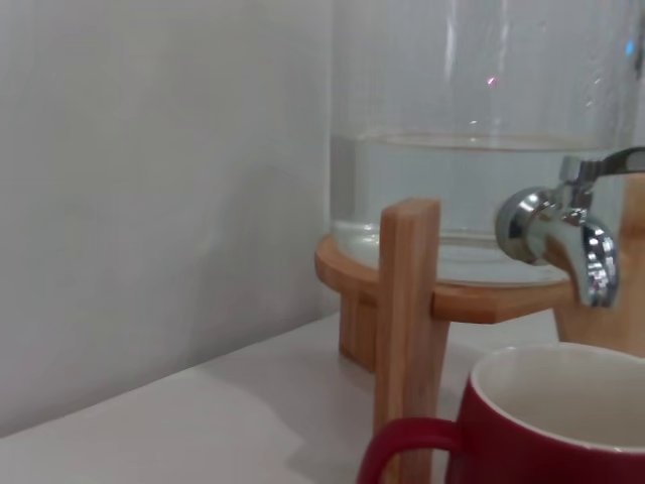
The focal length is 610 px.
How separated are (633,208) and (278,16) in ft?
0.815

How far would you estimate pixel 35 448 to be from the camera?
322mm

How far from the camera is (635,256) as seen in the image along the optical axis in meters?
0.335

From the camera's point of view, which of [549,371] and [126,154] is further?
[126,154]

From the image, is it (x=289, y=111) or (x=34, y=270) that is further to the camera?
(x=289, y=111)

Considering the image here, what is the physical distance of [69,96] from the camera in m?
0.327

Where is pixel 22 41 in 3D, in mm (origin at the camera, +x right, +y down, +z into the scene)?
(-144, -100, 305)

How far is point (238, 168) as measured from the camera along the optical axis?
416 millimetres

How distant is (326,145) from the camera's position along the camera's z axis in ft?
1.543

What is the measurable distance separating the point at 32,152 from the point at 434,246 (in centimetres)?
21.1

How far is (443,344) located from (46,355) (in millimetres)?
221

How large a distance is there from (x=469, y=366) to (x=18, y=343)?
27.9 cm

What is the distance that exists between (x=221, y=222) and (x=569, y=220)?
24.3 cm

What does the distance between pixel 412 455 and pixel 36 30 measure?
27.2 centimetres

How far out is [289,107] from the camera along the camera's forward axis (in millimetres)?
436

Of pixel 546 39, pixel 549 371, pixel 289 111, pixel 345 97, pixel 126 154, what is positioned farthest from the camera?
pixel 289 111

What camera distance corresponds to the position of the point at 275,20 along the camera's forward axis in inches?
16.16

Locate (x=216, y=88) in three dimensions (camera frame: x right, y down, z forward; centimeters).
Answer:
(-6.3, -9.9, 39.0)

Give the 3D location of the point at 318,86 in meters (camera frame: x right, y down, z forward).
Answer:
(0.003, -0.116, 0.451)

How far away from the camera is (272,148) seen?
43.4 centimetres

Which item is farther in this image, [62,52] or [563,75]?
[62,52]

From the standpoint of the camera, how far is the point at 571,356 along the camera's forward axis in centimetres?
21.6

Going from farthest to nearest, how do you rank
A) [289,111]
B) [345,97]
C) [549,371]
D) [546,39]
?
[289,111]
[345,97]
[546,39]
[549,371]
